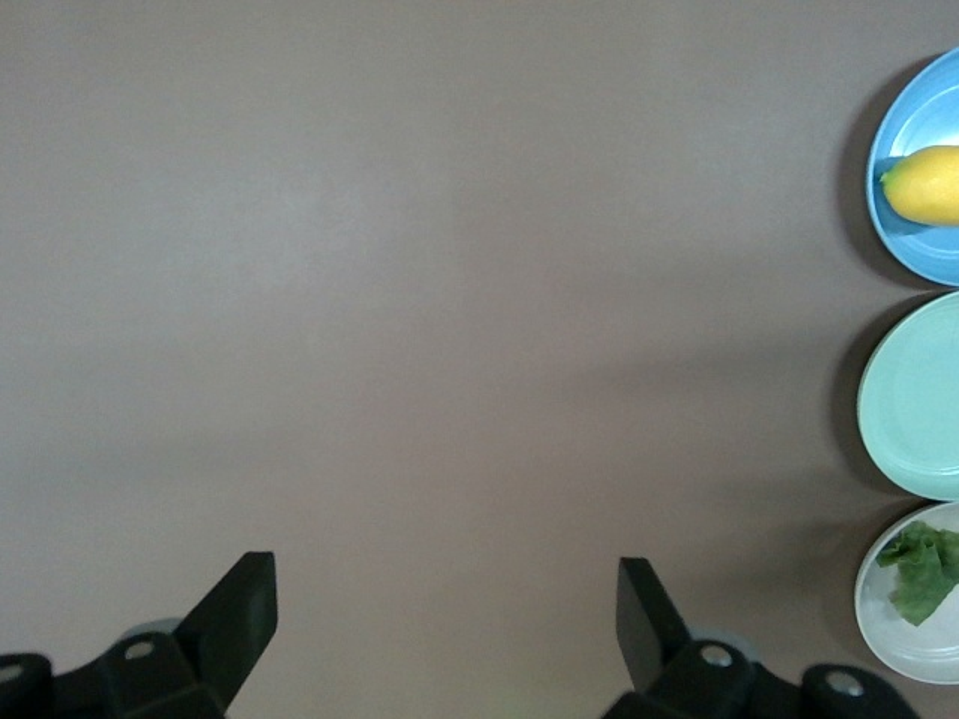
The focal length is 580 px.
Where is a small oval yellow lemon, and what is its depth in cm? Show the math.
Location: (932, 187)
Edge pixels: (920, 150), (920, 223)
Size in pixels = 223 − 150 = 73 px
Actual size ≈ 5.7 cm
Depth = focal length × actual size / size in pixels = 580 × 5.7 / 73 = 45.3 cm
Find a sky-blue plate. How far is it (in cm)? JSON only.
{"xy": [899, 232], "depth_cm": 49.7}
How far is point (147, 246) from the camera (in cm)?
52.1
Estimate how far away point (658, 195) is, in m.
0.504
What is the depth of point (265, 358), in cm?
54.1
